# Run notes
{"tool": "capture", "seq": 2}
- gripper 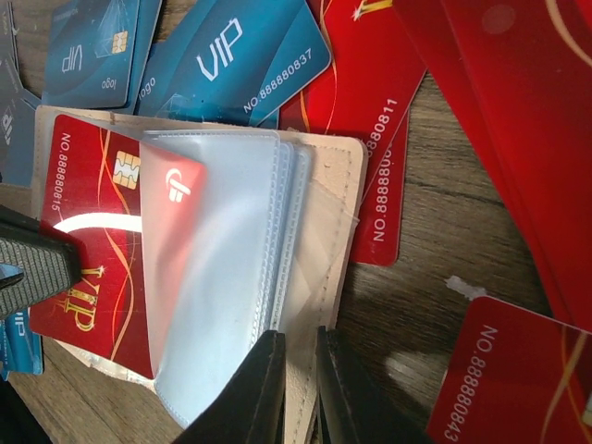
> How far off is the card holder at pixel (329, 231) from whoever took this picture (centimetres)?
9.2 cm
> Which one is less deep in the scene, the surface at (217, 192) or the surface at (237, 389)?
The surface at (237, 389)
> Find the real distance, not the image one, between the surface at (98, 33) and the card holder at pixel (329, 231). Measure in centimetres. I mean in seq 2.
14.7 cm
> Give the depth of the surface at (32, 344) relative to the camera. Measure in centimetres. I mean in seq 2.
20.4 cm
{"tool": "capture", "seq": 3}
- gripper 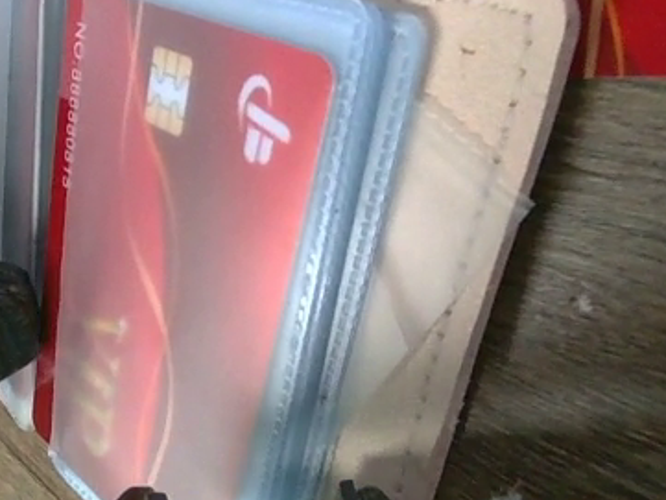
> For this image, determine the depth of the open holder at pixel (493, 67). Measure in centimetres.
7.6 cm
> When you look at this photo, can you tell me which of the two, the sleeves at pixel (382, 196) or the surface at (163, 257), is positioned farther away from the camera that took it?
The surface at (163, 257)
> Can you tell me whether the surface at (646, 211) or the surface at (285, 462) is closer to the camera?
The surface at (646, 211)
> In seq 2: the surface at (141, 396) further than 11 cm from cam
Yes
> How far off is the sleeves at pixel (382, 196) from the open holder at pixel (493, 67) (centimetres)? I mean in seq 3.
1.8 cm
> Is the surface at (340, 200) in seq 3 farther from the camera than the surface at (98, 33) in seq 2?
No
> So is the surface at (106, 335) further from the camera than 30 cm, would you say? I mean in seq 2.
No
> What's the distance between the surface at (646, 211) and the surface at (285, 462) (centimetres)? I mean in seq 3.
5.4 cm
